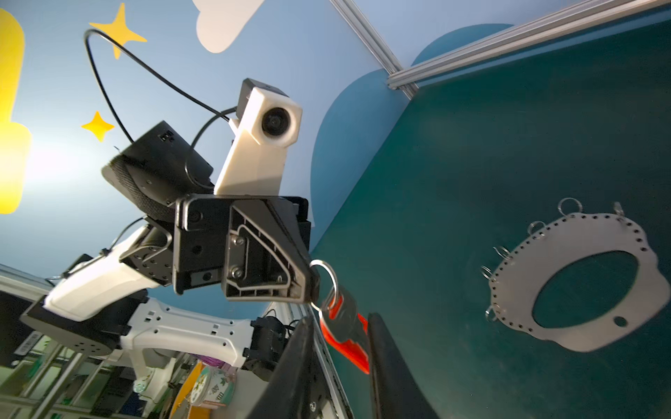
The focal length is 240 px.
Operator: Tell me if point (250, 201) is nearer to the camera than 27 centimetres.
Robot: yes
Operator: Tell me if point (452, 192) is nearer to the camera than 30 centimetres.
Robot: no
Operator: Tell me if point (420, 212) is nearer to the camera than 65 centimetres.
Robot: yes
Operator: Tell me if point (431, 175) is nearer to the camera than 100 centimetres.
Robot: yes
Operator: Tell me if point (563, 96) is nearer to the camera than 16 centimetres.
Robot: no
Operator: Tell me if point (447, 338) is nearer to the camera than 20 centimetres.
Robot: no
